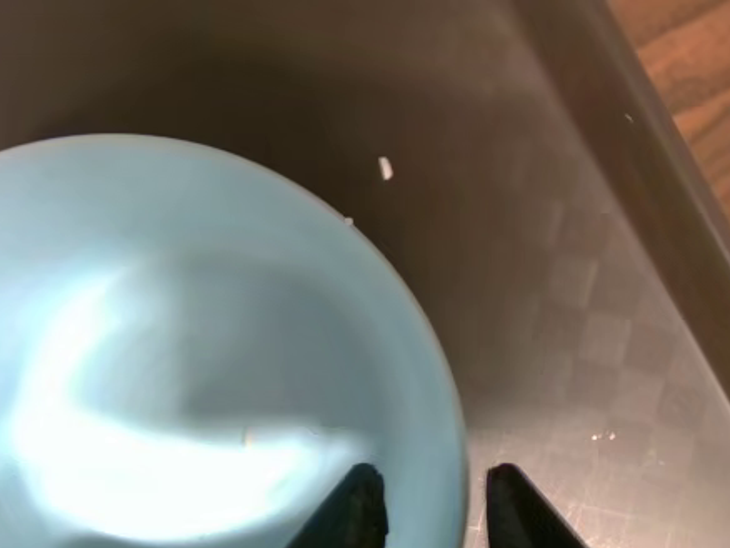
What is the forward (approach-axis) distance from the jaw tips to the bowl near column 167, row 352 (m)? About 0.033 metres.
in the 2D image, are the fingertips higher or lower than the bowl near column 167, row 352 In the 2D image, the fingertips appear lower than the bowl near column 167, row 352.
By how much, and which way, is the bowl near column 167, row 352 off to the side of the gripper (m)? Should be 0.058 metres to the left.
